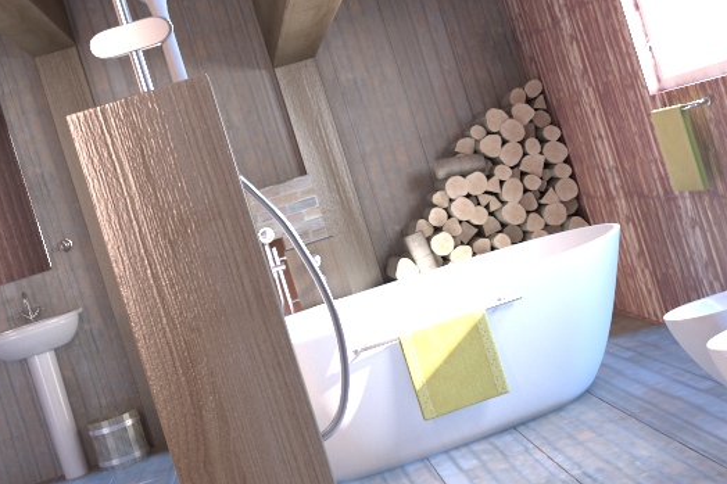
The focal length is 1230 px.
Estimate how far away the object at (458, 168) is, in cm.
733.9
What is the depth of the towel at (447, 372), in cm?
492.8
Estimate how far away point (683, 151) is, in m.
5.133
